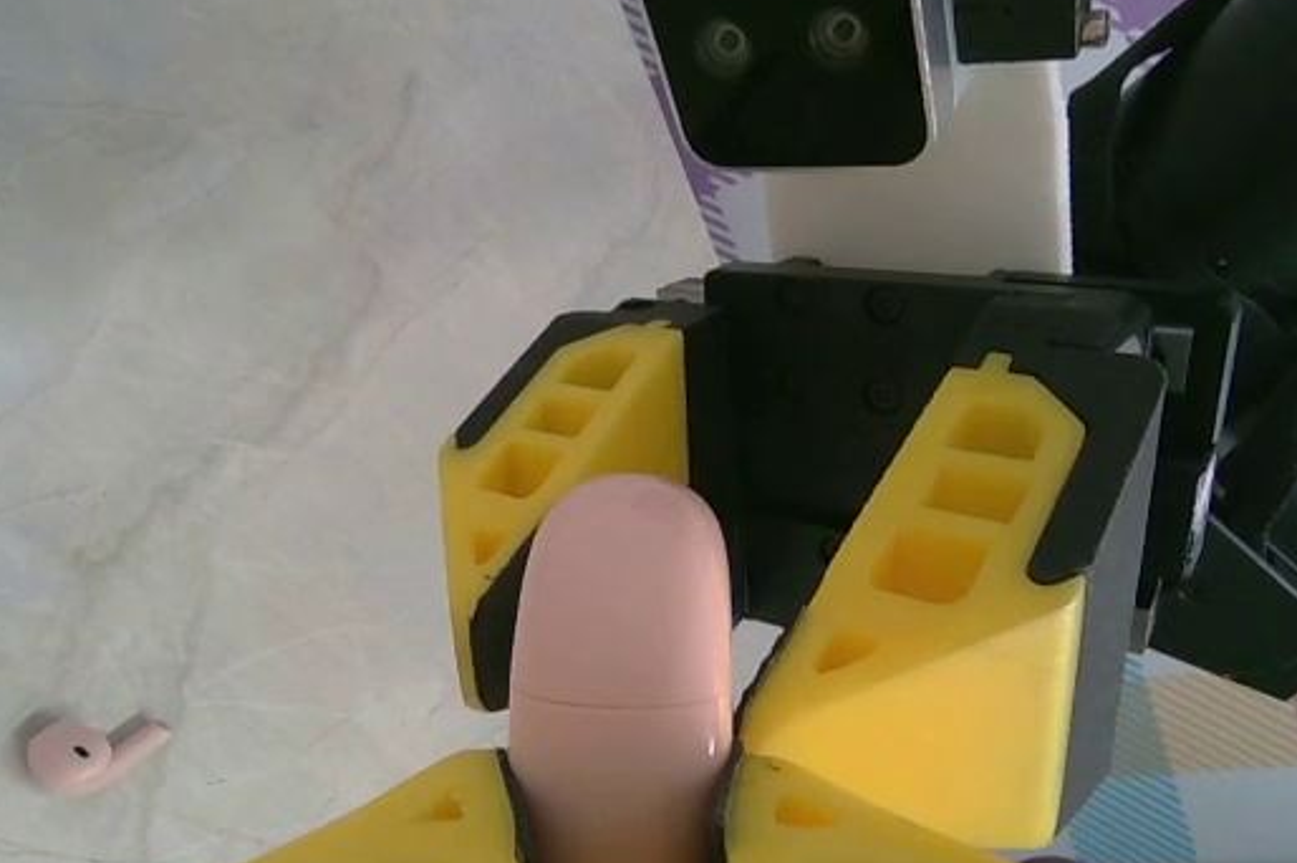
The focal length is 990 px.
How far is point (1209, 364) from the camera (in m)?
0.144
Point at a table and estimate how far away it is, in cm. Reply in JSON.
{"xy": [127, 218], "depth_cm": 26.7}
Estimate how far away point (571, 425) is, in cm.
14.7
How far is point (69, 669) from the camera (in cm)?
22.7
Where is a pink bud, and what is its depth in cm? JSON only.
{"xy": [97, 750], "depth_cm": 21.8}
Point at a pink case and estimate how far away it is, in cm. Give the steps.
Pixel: (624, 649)
Edges: (512, 715), (734, 722)
Size in the image = √((734 − 512)² + (722 − 715)²) = 222 px
Physical size ≈ 1.9 cm
Depth = focal length × physical size ÷ size in the image = 990 × 1.9 ÷ 222 = 8.5 cm
